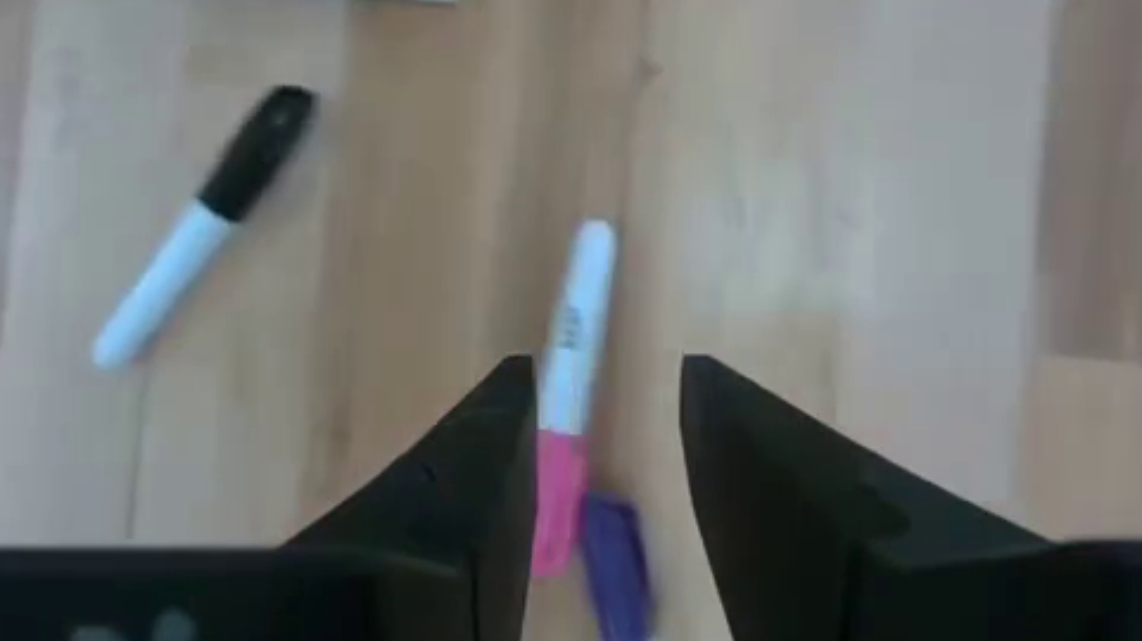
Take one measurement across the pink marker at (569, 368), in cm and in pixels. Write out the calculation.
Real span ≈ 8.5 cm
Edges: (543, 576), (589, 221)
Span in the image = √((589 − 543)² + (576 − 221)²) = 358 px
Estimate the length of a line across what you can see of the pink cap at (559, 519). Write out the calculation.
Real span ≈ 3.3 cm
Edges: (557, 574), (563, 436)
Span in the image = √((563 − 557)² + (574 − 436)²) = 138 px
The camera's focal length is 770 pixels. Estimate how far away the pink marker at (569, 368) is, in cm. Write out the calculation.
Depth = focal length × real span / span in the image = 770 × 8.5 / 358 = 18.3 cm
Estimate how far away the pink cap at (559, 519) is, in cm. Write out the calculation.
Depth = focal length × real span / span in the image = 770 × 3.3 / 138 = 18.4 cm
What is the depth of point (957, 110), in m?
0.187
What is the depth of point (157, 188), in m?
0.203
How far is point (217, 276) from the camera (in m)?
0.201
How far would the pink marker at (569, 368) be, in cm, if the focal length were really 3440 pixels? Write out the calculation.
Depth = focal length × real span / span in the image = 3440 × 8.5 / 358 = 81.7 cm
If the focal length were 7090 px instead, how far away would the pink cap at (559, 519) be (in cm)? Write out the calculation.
Depth = focal length × real span / span in the image = 7090 × 3.3 / 138 = 169.5 cm
